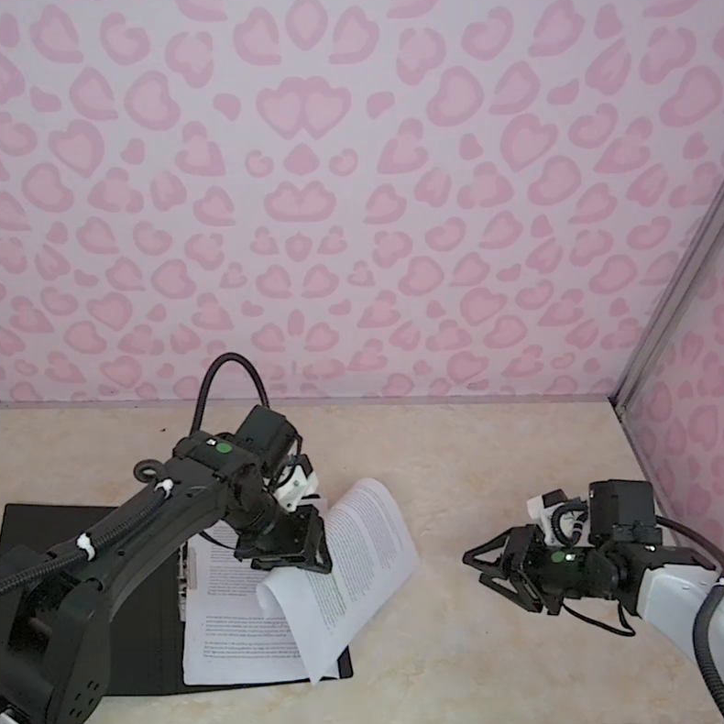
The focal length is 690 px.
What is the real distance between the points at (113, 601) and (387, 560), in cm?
53.5
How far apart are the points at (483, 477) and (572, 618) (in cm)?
39.3
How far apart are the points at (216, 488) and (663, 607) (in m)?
0.413
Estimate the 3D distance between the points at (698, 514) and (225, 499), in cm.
84.9
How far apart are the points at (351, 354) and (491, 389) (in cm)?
28.0
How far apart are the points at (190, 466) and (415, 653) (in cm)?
47.4
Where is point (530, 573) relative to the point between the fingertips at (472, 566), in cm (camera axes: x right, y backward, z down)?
3.5, 10.0, -0.8
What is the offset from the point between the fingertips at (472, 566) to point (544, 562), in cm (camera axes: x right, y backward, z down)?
5.3, 9.8, -2.0
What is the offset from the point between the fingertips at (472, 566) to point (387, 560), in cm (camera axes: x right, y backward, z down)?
-9.7, -7.1, 0.2
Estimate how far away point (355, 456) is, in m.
1.163
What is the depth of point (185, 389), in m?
1.242
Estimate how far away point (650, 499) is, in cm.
71.7
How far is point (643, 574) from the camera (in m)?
0.636
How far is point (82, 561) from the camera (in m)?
0.530
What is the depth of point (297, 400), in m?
1.254
